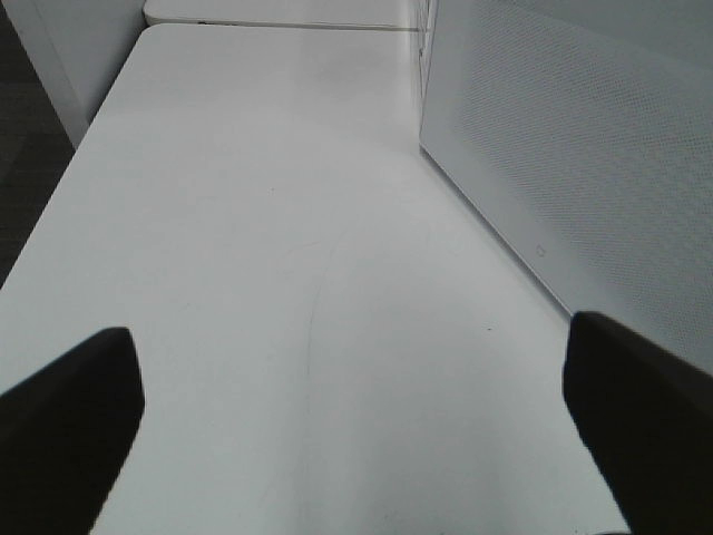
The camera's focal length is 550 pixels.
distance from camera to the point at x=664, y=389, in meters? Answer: Estimated at 0.089 meters.
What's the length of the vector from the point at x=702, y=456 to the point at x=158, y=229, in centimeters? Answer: The distance is about 45.6 centimeters.
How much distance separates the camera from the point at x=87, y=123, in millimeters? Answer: The point at x=87, y=123 sits about 586 millimeters away.
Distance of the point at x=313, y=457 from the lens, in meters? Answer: 0.348 meters or so.
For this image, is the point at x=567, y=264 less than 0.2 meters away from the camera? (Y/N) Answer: N
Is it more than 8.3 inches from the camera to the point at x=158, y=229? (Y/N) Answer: Y
